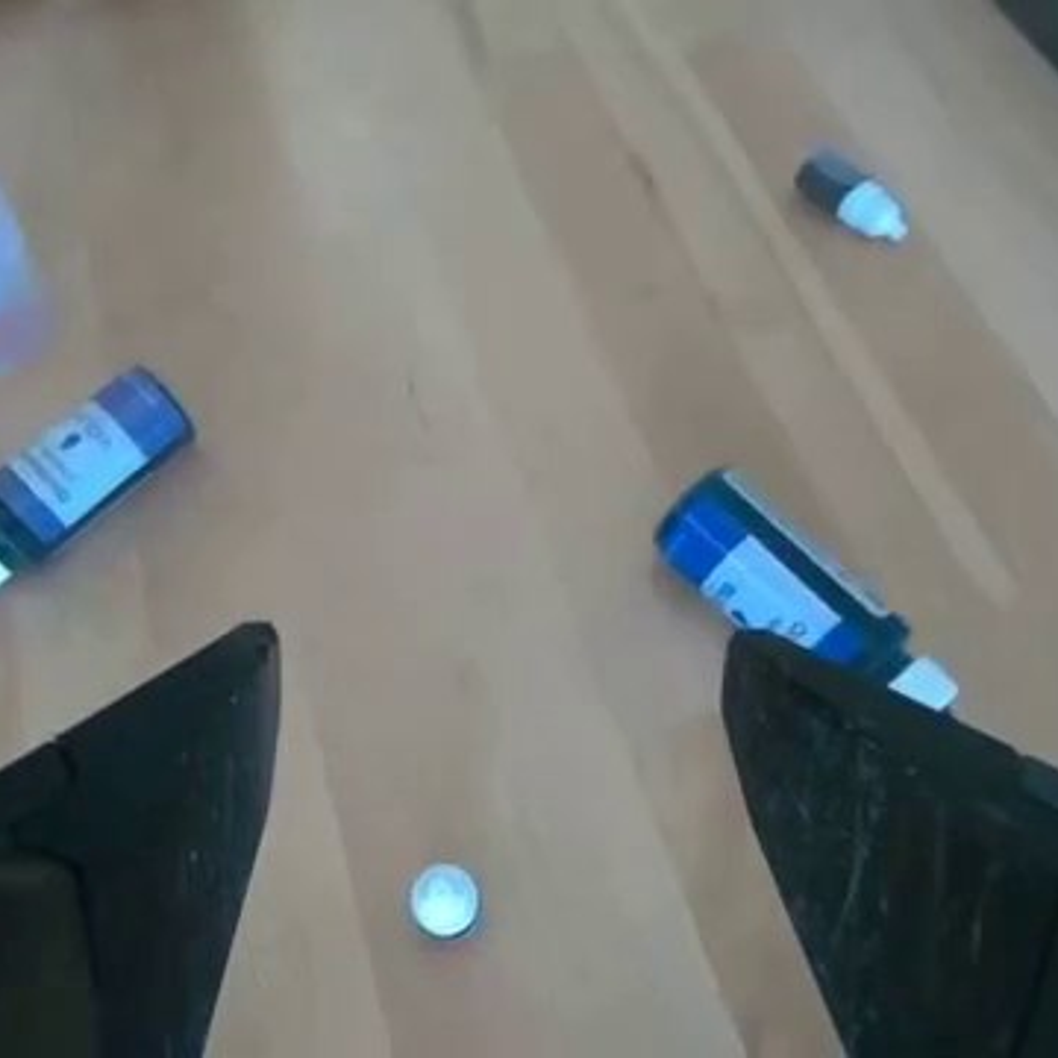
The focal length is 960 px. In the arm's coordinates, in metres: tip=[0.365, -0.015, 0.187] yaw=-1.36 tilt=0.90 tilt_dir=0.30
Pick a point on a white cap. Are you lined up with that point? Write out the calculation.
White cap: pixel (442, 900)
Going straight down, the gripper lands at: (519, 935)
Error right in the image ≈ -0.019 m
Error up in the image ≈ 0.004 m
Image right, in the arm's axes = (cos(yaw), sin(yaw)) = (cos(-1.36), sin(-1.36)) = (0.209, -0.978)
Image up, in the arm's axes = (-sin(yaw), cos(yaw)) = (0.978, 0.209)
Move = error right · image right + error up · image up = -0.019 · (0.209, -0.978) + 0.004 · (0.978, 0.209) = (0.000, 0.019) m
New position = tip + move = (0.365, -0.015) + (0.000, 0.019) = (0.365, 0.004) m
Distance to move = √(0.000² + 0.019²) = 0.019 m
Lined up (within 0.02 m)? 0.019 < 0.02, so yes
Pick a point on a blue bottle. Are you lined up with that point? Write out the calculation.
Blue bottle: pixel (789, 601)
Going straight down, the gripper lands at: (519, 935)
Error right in the image ≈ 0.085 m
Error up in the image ≈ 0.087 m
Image right, in the arm's axes = (cos(yaw), sin(yaw)) = (cos(-1.36), sin(-1.36)) = (0.209, -0.978)
Image up, in the arm's axes = (-sin(yaw), cos(yaw)) = (0.978, 0.209)
Move = error right · image right + error up · image up = 0.085 · (0.209, -0.978) + 0.087 · (0.978, 0.209) = (0.103, -0.065) m
New position = tip + move = (0.365, -0.015) + (0.103, -0.065) = (0.468, -0.080) m
Distance to move = √(0.103² + (-0.065)²) = 0.122 m
Lined up (within 0.02 m)? 0.122 ≥ 0.02, so no
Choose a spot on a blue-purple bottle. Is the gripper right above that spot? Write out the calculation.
Blue-purple bottle: pixel (66, 468)
Going straight down, the gripper lands at: (519, 935)
Error right in the image ≈ -0.146 m
Error up in the image ≈ 0.144 m
Image right, in the arm's axes = (cos(yaw), sin(yaw)) = (cos(-1.36), sin(-1.36)) = (0.209, -0.978)
Image up, in the arm's axes = (-sin(yaw), cos(yaw)) = (0.978, 0.209)
Move = error right · image right + error up · image up = -0.146 · (0.209, -0.978) + 0.144 · (0.978, 0.209) = (0.110, 0.173) m
New position = tip + move = (0.365, -0.015) + (0.110, 0.173) = (0.475, 0.158) m
Distance to move = √(0.110² + 0.173²) = 0.205 m
Lined up (within 0.02 m)? 0.205 ≥ 0.02, so no
